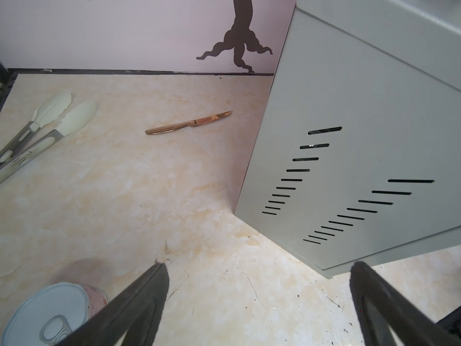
**Question:** Relative to the gripper, where exactly is the pink-labelled can at (x=49, y=315): left/right, above/below, ahead/behind?
**Answer:** Left: 0.230 m, down: 0.150 m and forward: 0.065 m.

